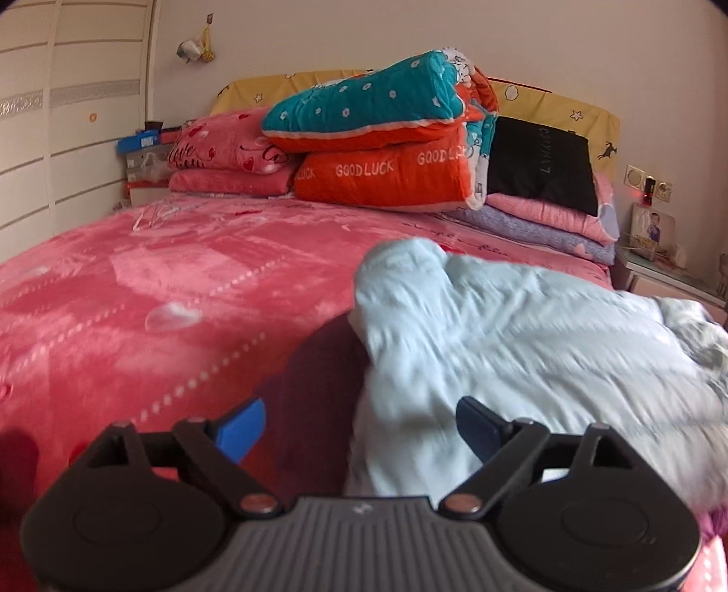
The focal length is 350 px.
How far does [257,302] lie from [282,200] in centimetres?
70.5

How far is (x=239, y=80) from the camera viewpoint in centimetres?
148.1

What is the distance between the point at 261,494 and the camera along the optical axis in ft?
0.198

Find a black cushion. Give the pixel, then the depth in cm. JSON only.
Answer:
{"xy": [540, 165], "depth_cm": 86.8}

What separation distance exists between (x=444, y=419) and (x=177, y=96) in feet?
7.705

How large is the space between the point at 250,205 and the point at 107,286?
1.979 ft

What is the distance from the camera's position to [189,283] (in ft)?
1.709

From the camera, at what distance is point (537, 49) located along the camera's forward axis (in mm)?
998

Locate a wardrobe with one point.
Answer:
(61, 133)

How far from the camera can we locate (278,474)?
0.187 m

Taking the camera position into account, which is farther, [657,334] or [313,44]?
[313,44]

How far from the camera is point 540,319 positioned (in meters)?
0.213

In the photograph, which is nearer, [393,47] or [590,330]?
[590,330]

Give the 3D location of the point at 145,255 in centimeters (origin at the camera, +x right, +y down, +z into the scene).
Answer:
(-46.3, -9.3, 63.0)

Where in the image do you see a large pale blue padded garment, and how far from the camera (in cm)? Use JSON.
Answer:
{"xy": [526, 347], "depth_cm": 19.1}

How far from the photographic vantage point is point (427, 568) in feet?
0.138

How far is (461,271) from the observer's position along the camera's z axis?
0.866ft

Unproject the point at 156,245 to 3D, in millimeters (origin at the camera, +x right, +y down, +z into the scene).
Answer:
(-477, -124, 693)

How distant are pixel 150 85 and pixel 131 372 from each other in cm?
237.5

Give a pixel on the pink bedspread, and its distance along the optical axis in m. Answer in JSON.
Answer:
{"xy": [155, 282], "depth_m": 0.517}

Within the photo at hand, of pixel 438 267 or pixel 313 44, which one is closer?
pixel 438 267
